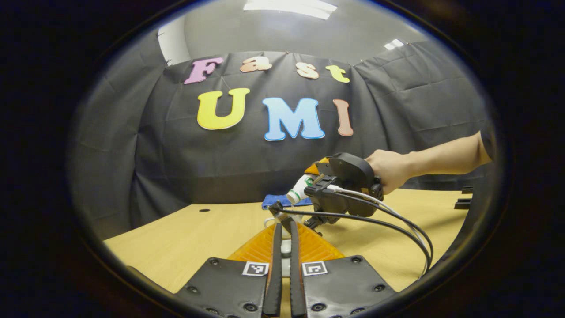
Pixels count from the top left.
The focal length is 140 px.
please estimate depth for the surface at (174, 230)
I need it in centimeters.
about 32 cm
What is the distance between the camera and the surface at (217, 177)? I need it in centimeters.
about 75 cm
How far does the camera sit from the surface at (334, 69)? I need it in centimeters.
about 104 cm
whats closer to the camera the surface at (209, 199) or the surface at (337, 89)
the surface at (209, 199)
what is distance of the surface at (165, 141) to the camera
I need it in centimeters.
about 66 cm
